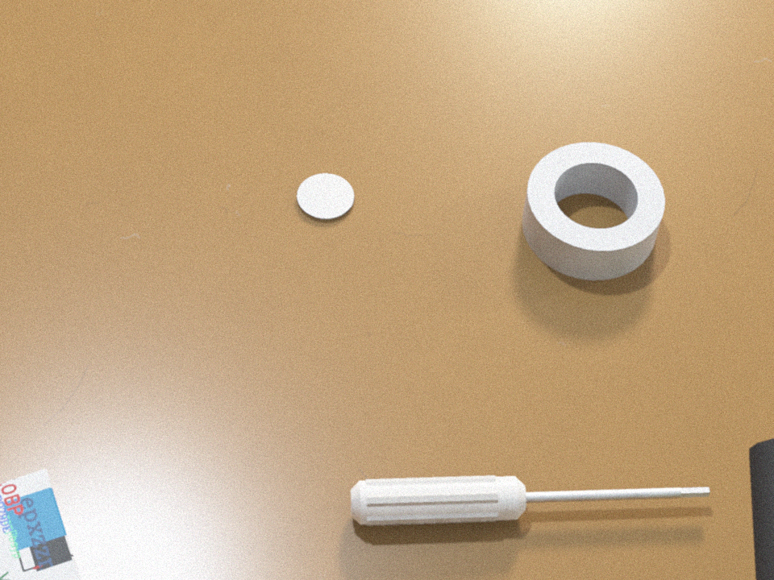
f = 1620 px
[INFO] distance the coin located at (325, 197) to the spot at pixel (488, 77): 94 mm
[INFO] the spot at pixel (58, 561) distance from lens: 511 mm
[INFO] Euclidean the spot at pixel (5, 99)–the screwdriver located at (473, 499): 260 mm
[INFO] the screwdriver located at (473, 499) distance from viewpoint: 544 mm
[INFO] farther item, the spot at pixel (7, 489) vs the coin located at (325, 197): The coin located at (325, 197)
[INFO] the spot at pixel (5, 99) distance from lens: 656 mm
